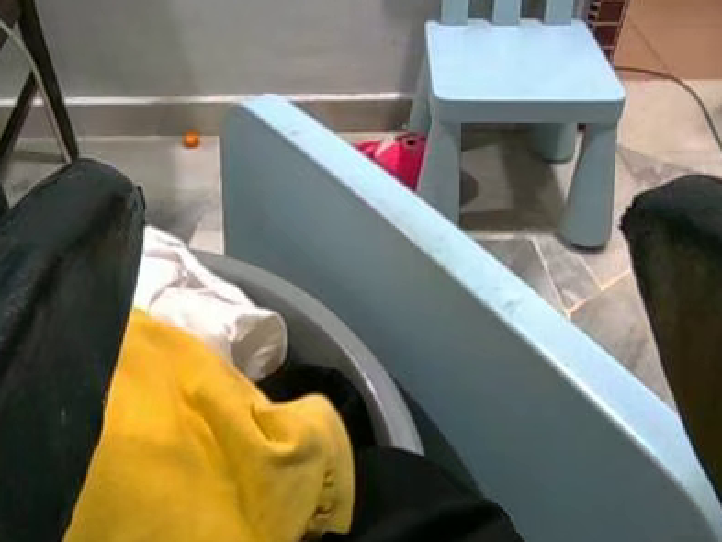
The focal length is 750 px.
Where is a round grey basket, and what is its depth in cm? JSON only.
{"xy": [349, 366], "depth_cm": 40.0}
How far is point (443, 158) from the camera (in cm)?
120.6
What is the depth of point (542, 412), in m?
0.326
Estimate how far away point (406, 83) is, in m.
1.497
